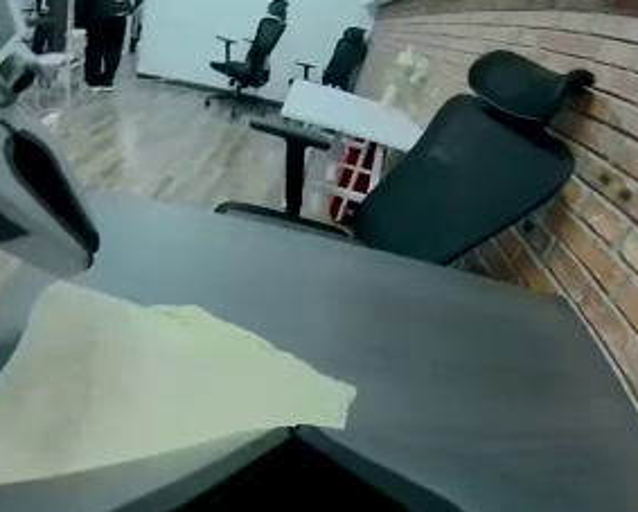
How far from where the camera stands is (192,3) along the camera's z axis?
3.166m

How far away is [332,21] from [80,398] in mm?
4065

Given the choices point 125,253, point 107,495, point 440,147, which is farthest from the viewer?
point 440,147

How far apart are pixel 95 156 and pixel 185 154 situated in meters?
0.652

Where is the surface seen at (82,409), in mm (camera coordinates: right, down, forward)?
(-167, 109, 197)

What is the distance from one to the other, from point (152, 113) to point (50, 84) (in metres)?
1.177

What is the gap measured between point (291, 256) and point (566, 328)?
18.02 inches

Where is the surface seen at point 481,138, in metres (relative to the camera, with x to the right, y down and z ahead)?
(0.381, -0.274, 0.742)

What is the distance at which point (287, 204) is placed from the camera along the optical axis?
3.618 feet

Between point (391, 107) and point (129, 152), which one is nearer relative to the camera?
point (391, 107)

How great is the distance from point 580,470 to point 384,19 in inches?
134.77

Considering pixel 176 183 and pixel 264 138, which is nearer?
pixel 176 183

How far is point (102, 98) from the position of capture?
115.82 inches

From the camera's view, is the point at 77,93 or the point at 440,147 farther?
the point at 77,93

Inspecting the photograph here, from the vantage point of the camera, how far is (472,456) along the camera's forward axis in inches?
10.60

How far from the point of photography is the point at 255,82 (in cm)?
322.2

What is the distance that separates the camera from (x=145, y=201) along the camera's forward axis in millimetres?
434

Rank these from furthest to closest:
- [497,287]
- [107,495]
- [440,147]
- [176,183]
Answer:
1. [176,183]
2. [440,147]
3. [497,287]
4. [107,495]

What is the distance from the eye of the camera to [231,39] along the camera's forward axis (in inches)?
123.38

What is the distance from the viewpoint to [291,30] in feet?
10.947

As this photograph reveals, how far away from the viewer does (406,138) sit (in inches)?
47.11

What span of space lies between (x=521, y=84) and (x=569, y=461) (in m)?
0.689

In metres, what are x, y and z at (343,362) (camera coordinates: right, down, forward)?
(0.024, 0.102, 0.319)
